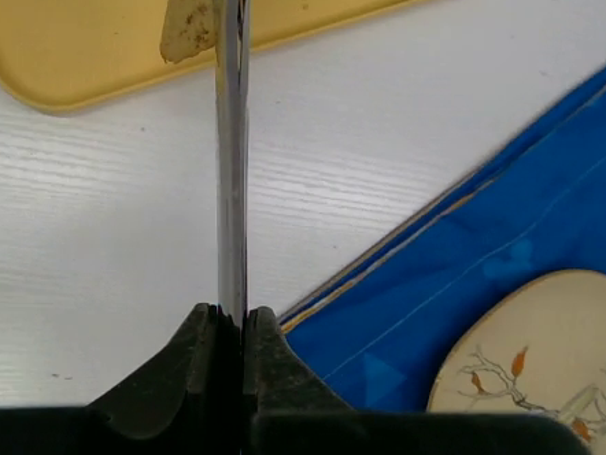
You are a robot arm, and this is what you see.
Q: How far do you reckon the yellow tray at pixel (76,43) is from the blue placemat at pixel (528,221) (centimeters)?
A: 28.8 cm.
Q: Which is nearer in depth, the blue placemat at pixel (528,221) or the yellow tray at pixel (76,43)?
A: The yellow tray.
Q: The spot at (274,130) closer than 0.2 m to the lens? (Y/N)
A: N.
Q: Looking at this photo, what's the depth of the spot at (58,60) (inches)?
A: 10.5 in.
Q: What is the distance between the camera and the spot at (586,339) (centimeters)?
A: 37.4 cm.
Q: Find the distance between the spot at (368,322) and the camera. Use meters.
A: 0.325 m.
